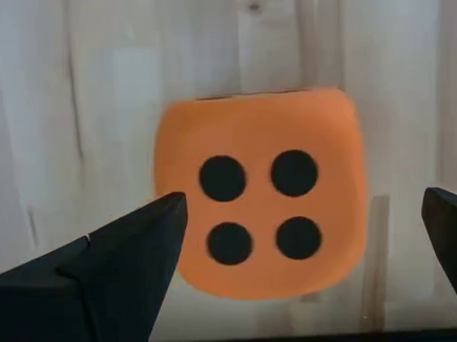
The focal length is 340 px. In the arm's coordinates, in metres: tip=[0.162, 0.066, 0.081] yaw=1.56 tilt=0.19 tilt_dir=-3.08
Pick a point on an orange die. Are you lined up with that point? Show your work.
Orange die: at (260, 191)
Spot straight below the gripper: (310, 196)
Gap right in the image ≈ -0.018 m
Gap up in the image ≈ 0.002 m
Image right, in the arm's axes = (cos(yaw), sin(yaw)) = (cos(1.56), sin(1.56)) = (0.011, 1.000)
Image up, in the arm's axes = (-sin(yaw), cos(yaw)) = (-1.000, 0.011)
Move = gap right × image right + gap up × image up = -0.018 × (0.011, 1.000) + 0.002 × (-1.000, 0.011) = (-0.002, -0.018) m
New position = tip + move = (0.162, 0.066) + (-0.002, -0.018) = (0.160, 0.048) m
Length of the move = √((-0.002)² + (-0.018)²) = 0.018 m
Lined up (within 0.02 m)? 0.018 < 0.02, so yes
